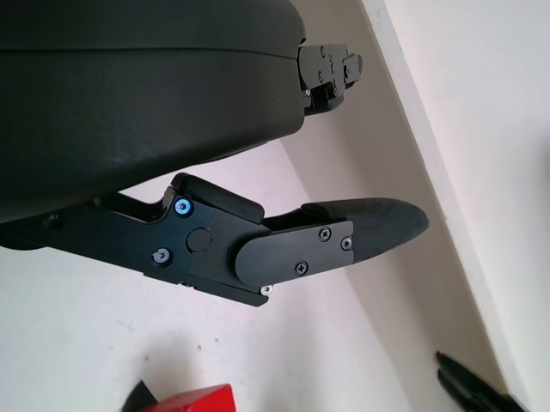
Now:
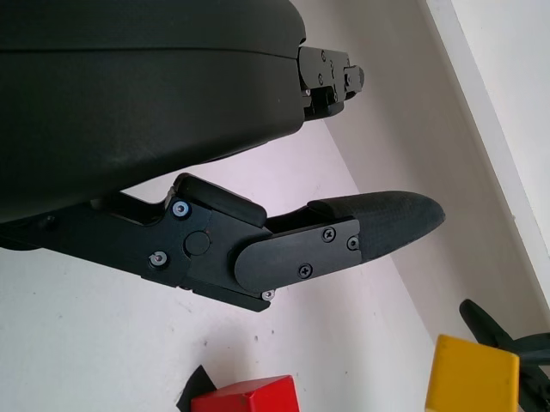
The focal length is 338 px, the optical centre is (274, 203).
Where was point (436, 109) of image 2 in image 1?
[378, 118]
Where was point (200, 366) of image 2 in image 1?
[141, 382]
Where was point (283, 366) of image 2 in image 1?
[226, 374]
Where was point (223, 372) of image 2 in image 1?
[165, 383]
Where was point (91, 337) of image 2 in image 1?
[22, 365]
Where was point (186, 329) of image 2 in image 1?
[127, 346]
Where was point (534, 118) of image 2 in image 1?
[464, 130]
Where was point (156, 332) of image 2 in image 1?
[94, 352]
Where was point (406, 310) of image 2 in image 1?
[352, 306]
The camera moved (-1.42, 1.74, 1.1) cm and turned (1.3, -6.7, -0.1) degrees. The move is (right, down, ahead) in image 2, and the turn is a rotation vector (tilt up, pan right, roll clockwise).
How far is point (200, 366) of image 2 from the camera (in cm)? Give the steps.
In image 1: (141, 382)
Lens distortion: small
Corrected for the turn = (141, 382) rotated by (-1.3, 6.7, 0.1) degrees = (183, 385)
Disparity in y = 385 - 366 = 19 px
Pixels from centre = 385 - 203 = 182 px
Depth = (focal length * move down - pixels from centre * move ahead) / disparity = (338 * 1.74 - 182 * 1.1) / 19 = (588.12 - 200.2) / 19 = 387.92 / 19 = 20.4 cm
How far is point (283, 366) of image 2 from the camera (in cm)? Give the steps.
In image 1: (226, 374)
Lens distortion: small
Corrected for the turn = (226, 374) rotated by (-1.3, 6.7, 0.1) degrees = (265, 382)
Disparity in x = 265 - 283 = -18 px
Pixels from centre = 265 - 274 = -9 px
Depth = (focal length * move right - pixels from centre * move ahead) / disparity = (338 * (-1.42) - (-9) * 1.1) / (-18) = (-479.96 - (-9.9)) / (-18) = -470.06 / (-18) = 26.1 cm
